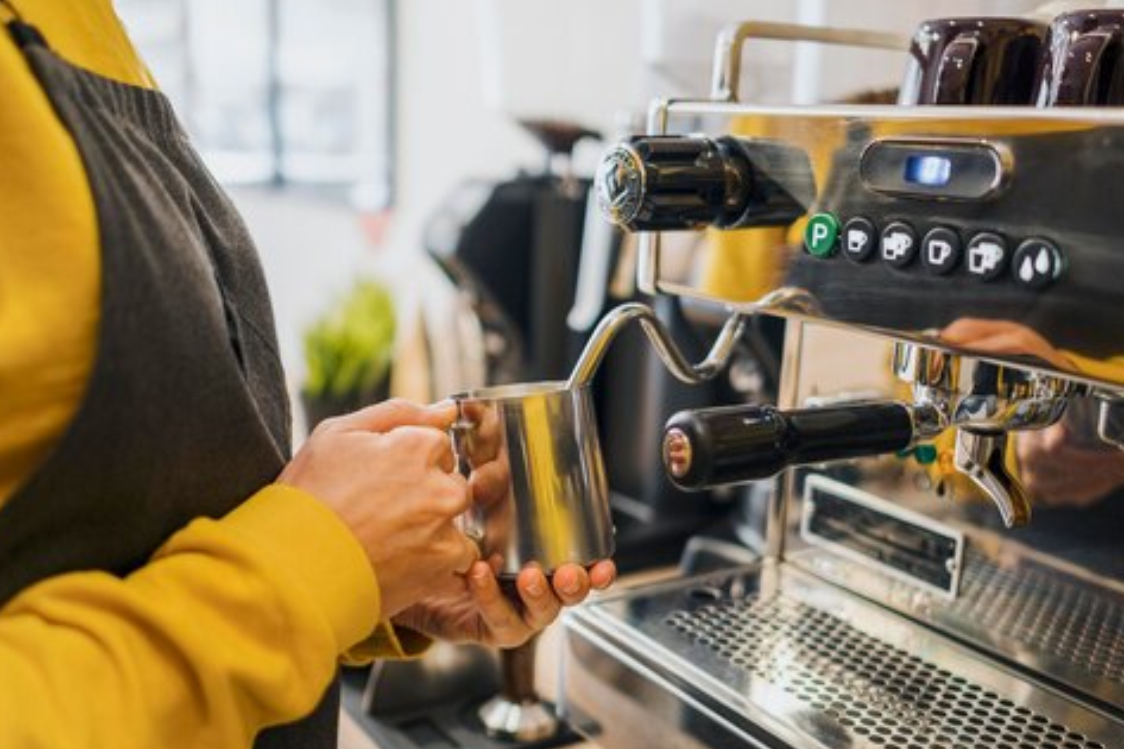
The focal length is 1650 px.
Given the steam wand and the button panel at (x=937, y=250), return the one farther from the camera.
The steam wand
